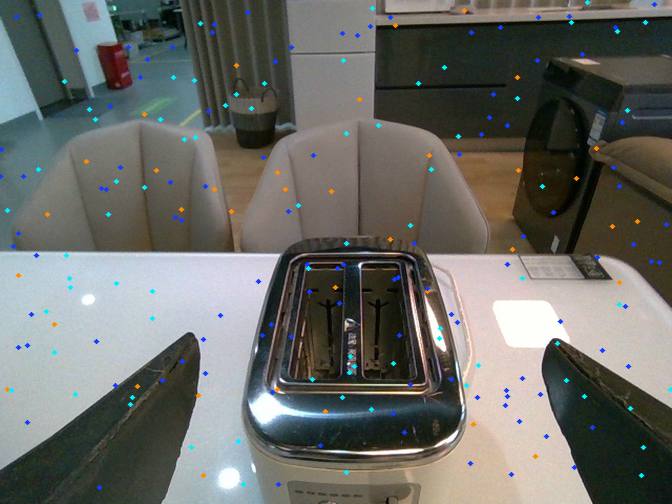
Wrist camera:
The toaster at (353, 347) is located 8 inches from the end effector's fingertips.
